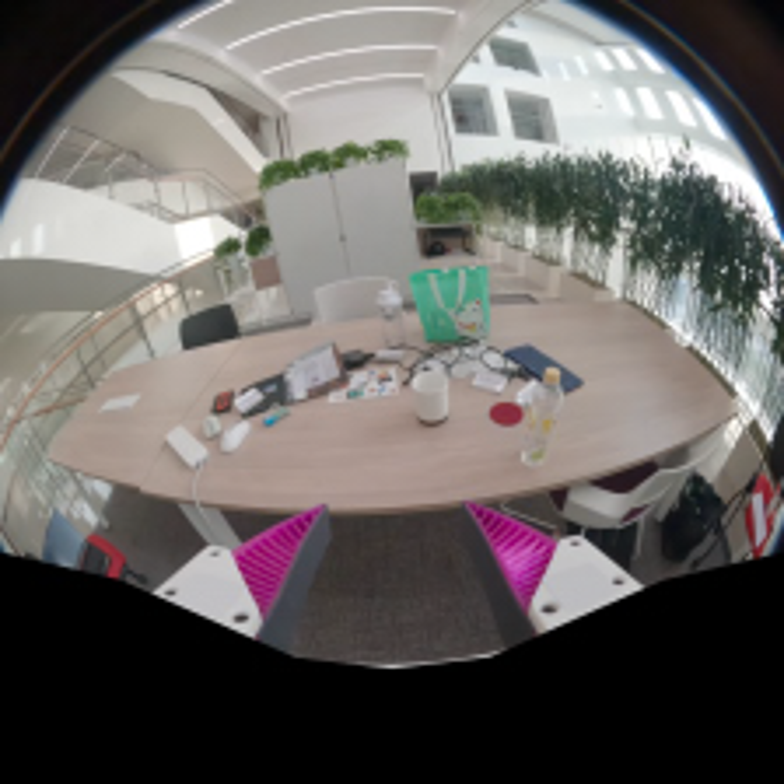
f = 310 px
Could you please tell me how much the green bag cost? Sorry, the photo can't show that.
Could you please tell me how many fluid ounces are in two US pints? There are 32 US fluid ounces in two US pints.
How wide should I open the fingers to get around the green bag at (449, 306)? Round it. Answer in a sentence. Measured across, the green bag at (449, 306) comes to 26 centimeters.
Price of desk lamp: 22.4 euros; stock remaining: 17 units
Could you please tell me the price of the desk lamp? 22.4 euros
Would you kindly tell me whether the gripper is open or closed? It is open.
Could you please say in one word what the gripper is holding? Nothing
